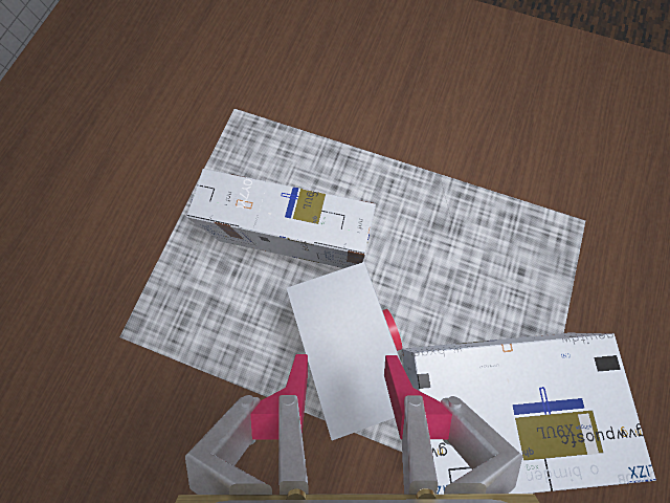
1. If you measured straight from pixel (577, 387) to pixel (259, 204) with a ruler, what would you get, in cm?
approximately 27.9 cm
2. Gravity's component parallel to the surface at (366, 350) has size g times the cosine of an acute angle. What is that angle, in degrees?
approximately 90 degrees
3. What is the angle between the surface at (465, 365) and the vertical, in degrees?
approximately 90 degrees
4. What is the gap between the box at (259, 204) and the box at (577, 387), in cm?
approximately 8.2 cm
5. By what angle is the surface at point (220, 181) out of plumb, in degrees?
approximately 90 degrees
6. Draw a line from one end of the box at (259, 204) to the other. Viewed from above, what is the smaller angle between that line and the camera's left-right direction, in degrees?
approximately 13 degrees
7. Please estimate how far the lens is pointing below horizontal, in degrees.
approximately 76 degrees
